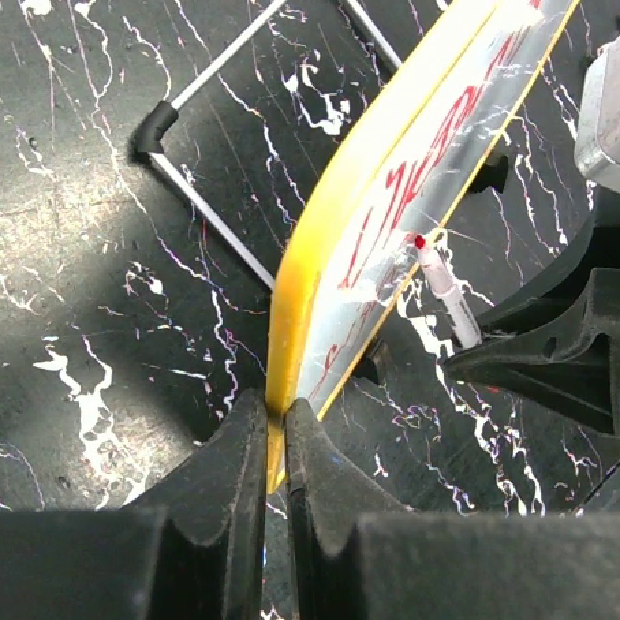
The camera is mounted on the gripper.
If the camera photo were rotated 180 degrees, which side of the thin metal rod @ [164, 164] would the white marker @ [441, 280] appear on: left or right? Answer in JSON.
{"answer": "left"}
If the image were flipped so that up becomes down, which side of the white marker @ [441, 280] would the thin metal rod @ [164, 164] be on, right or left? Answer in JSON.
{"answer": "left"}
